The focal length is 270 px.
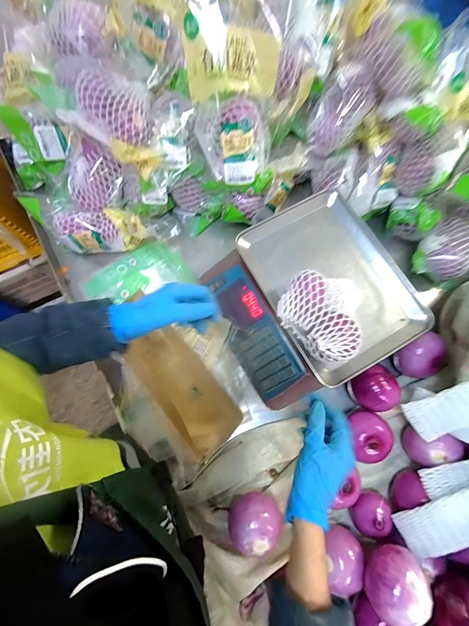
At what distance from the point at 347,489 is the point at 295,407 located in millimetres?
156

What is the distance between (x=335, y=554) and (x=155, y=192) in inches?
29.71

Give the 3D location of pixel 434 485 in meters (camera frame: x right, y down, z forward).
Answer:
(0.334, 0.288, 0.456)

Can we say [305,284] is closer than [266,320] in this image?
Yes

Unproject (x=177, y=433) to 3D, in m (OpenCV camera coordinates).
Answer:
(-0.110, 0.234, 0.530)

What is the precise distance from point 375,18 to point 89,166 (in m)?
0.613

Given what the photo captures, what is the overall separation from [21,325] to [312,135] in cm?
61.8

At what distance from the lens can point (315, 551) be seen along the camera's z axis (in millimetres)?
307

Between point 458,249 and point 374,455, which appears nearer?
point 374,455

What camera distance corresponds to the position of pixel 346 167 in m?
0.595

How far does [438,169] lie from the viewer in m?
0.521

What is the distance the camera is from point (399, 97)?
536 millimetres

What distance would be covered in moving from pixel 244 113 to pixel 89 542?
2.015 ft

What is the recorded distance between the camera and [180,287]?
0.380m

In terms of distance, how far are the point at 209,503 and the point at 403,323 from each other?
0.483m

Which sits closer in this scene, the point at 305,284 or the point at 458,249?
the point at 305,284

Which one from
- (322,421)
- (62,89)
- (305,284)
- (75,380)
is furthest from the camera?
(75,380)

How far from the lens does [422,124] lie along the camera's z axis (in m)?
0.520

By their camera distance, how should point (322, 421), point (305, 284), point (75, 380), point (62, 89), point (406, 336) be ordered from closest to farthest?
point (322, 421) < point (305, 284) < point (406, 336) < point (62, 89) < point (75, 380)

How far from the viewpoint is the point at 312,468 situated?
0.333 m

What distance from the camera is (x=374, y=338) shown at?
0.492 metres

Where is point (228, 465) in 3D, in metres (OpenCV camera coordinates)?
(-0.012, 0.290, 0.519)

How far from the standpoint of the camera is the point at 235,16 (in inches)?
21.70
